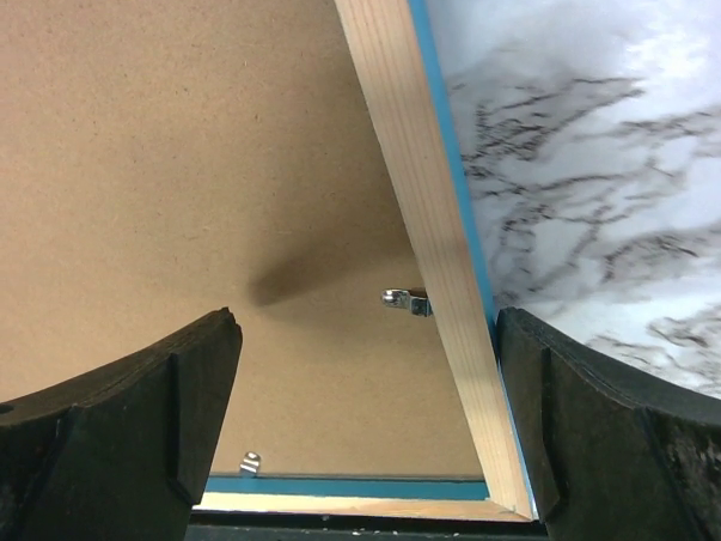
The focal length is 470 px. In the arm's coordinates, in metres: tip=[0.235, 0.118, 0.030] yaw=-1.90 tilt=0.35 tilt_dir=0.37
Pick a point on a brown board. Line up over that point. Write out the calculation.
Brown board: pixel (193, 168)
Where the gripper would land: (375, 298)
Offset right in the picture ~ -0.057 m
Offset up in the picture ~ 0.043 m
Picture right, in the arm's axes = (cos(yaw), sin(yaw)) = (cos(-1.90), sin(-1.90)) = (-0.323, -0.946)
Picture up, in the arm's axes = (-sin(yaw), cos(yaw)) = (0.946, -0.323)
Move = offset right * picture right + offset up * picture up = -0.057 * (-0.323, -0.946) + 0.043 * (0.946, -0.323) = (0.059, 0.040) m
Goal = tip + move = (0.235, 0.118) + (0.059, 0.040) = (0.294, 0.158) m
Length of the move = sqrt(0.059**2 + 0.040**2) = 0.071 m
Lined up already (within 0.02 m)? 0.071 >= 0.02, so no
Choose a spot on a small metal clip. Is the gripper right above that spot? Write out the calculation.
Small metal clip: pixel (413, 299)
Where the gripper would land: (375, 298)
Offset right in the picture ~ 0.012 m
Offset up in the picture ~ 0.002 m
Picture right, in the arm's axes = (cos(yaw), sin(yaw)) = (cos(-1.90), sin(-1.90)) = (-0.323, -0.946)
Picture up, in the arm's axes = (-sin(yaw), cos(yaw)) = (0.946, -0.323)
Move = offset right * picture right + offset up * picture up = 0.012 * (-0.323, -0.946) + 0.002 * (0.946, -0.323) = (-0.002, -0.012) m
Goal = tip + move = (0.235, 0.118) + (-0.002, -0.012) = (0.233, 0.106) m
Length of the move = sqrt((-0.002)**2 + (-0.012)**2) = 0.012 m
Lined up (within 0.02 m)? 0.012 < 0.02, so yes
